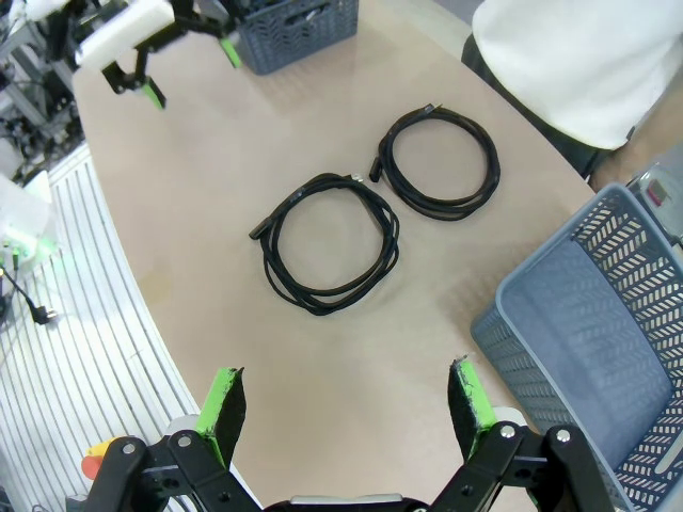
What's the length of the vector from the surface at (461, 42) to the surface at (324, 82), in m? 1.723
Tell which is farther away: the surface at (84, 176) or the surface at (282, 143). surface at (84, 176)
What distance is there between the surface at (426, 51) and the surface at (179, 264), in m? 0.512
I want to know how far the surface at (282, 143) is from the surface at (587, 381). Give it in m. 0.509
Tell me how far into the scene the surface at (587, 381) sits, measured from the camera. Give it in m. 0.388
